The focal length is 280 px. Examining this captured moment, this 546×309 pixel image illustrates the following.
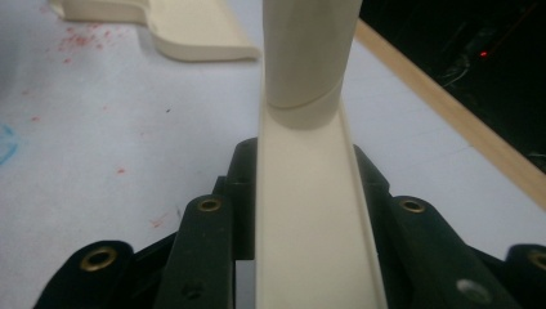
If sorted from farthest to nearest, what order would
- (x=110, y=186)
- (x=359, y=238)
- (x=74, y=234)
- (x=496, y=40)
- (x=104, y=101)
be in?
(x=496, y=40) → (x=104, y=101) → (x=110, y=186) → (x=74, y=234) → (x=359, y=238)

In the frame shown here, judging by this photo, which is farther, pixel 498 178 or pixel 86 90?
pixel 498 178

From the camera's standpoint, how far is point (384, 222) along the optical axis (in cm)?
7.3

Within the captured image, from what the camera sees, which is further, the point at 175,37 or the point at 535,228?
the point at 175,37

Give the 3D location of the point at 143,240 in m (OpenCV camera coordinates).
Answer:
(-0.070, 0.046, 0.151)

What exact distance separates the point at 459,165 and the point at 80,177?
301 millimetres

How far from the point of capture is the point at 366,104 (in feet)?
0.94

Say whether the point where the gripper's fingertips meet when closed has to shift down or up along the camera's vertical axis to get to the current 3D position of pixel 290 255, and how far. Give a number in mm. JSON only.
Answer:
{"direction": "down", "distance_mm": 18}

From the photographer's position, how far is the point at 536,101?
4.214ft

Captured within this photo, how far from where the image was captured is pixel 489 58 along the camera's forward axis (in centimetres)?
148.8

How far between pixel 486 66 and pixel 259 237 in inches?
75.20

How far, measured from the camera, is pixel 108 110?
0.669 ft

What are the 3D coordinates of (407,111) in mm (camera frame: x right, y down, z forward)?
(143, -46, 296)

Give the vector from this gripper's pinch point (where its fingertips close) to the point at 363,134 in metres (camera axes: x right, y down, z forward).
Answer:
(0.074, -0.024, 0.142)

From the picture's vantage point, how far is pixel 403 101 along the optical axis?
30.9 centimetres

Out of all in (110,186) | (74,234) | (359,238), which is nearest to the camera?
(359,238)

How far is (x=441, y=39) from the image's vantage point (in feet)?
4.58

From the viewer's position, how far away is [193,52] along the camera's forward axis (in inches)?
10.08

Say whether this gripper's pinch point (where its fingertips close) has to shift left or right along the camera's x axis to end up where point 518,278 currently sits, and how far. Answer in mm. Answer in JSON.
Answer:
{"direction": "right", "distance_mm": 42}

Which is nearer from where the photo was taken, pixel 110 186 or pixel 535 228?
pixel 110 186

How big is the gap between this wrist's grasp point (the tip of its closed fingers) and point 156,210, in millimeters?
96

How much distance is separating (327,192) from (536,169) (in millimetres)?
370

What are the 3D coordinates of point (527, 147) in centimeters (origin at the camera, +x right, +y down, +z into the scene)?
(119.6, -3.2, 130.4)

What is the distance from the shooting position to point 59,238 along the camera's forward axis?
0.14m

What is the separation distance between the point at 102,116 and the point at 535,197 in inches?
15.61

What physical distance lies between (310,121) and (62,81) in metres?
0.21

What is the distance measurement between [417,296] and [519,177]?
0.34 metres
